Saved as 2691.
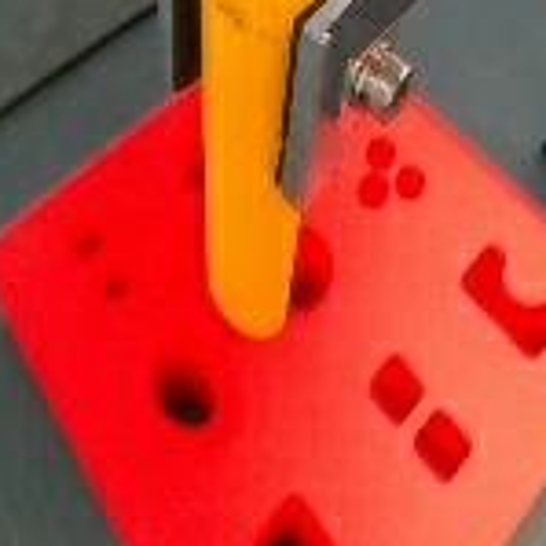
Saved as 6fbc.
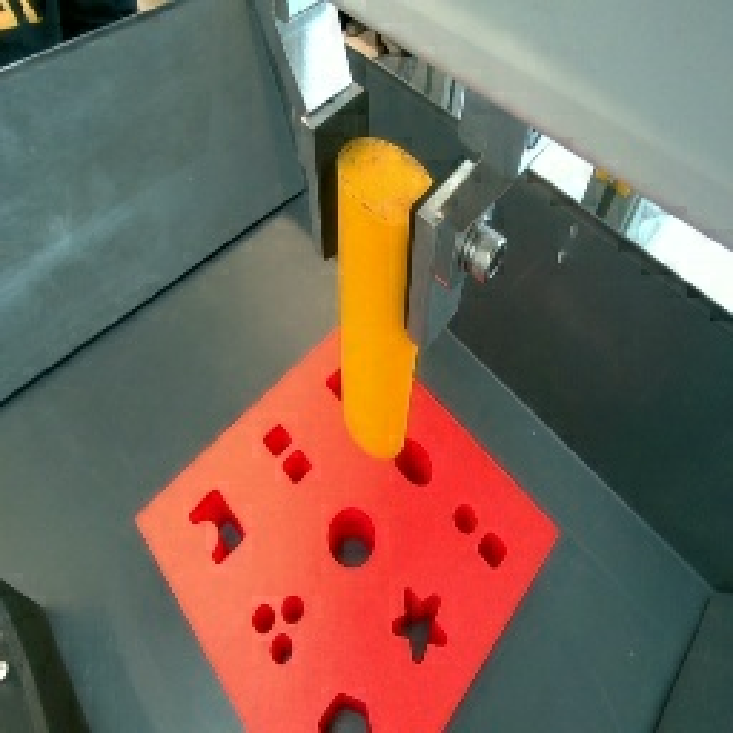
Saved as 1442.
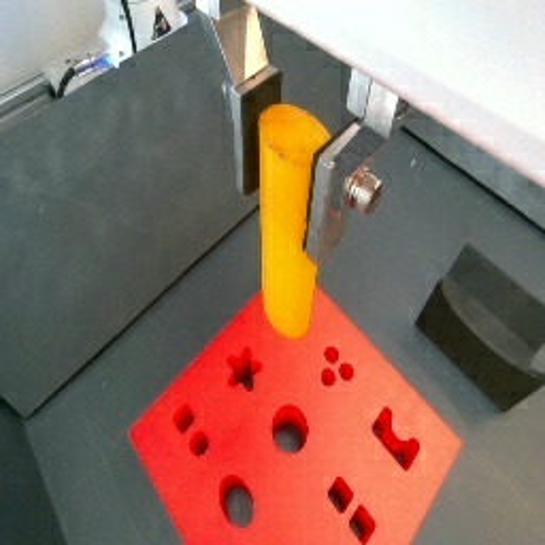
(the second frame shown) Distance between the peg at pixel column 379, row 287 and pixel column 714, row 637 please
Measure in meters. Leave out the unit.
0.361
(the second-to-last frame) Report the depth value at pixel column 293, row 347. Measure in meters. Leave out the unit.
0.475
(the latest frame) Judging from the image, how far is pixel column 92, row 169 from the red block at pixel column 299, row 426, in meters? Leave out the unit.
0.322
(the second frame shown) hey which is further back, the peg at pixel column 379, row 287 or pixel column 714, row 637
pixel column 714, row 637
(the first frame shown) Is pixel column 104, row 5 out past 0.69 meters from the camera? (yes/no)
no
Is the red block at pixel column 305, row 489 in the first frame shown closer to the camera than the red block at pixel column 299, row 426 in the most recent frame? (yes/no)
yes
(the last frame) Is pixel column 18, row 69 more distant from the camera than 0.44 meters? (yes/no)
yes
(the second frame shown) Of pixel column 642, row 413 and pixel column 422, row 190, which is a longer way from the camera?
pixel column 642, row 413
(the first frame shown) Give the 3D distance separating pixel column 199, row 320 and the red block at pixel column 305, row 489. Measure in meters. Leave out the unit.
0.074
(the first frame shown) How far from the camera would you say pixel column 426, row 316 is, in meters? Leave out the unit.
0.276
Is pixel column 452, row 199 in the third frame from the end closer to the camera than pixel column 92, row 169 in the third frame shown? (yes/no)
yes
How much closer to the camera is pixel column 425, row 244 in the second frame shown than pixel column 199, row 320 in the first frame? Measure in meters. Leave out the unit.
0.152
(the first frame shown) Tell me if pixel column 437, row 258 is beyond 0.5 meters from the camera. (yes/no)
no
